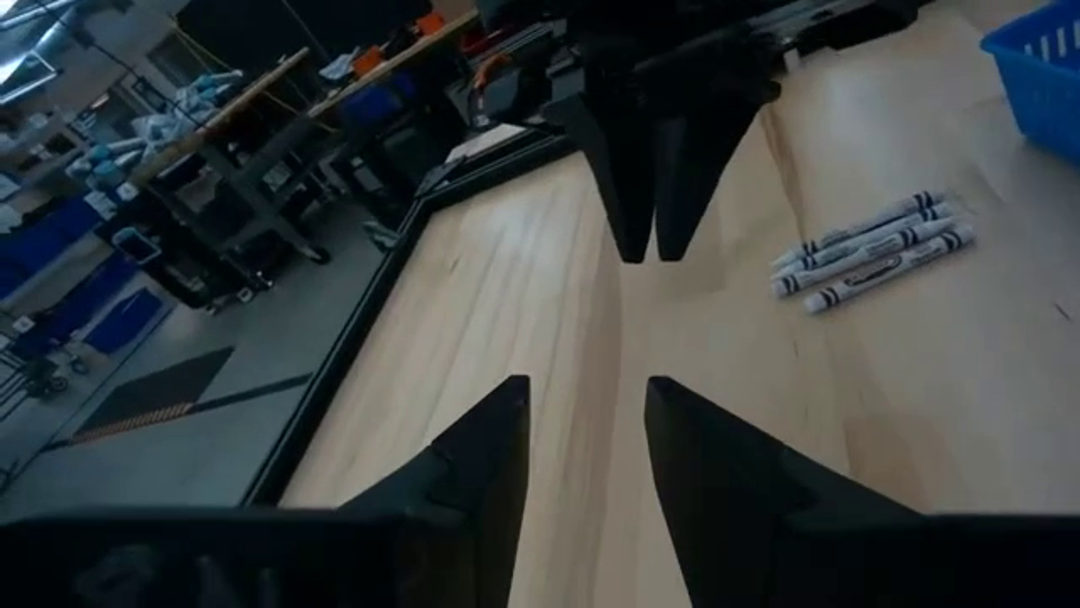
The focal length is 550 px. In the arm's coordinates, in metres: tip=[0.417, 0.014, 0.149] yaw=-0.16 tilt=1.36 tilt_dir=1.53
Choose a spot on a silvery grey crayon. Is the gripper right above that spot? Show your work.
Silvery grey crayon: pixel (957, 237)
Spot straight below the gripper: below the image
Offset right in the image ≈ 0.148 m
Offset up in the image ≈ 0.157 m
Image right, in the arm's axes = (cos(yaw), sin(yaw)) = (cos(-0.16), sin(-0.16)) = (0.987, -0.159)
Image up, in the arm's axes = (-sin(yaw), cos(yaw)) = (0.159, 0.987)
Move = offset right * image right + offset up * image up = 0.148 * (0.987, -0.159) + 0.157 * (0.159, 0.987) = (0.171, 0.131) m
Goal = tip + move = (0.417, 0.014) + (0.171, 0.131) = (0.588, 0.145) m
Length of the move = sqrt(0.171^2 + 0.131^2) = 0.215 m
Lined up (within 0.02 m)? 0.215 >= 0.02, so no
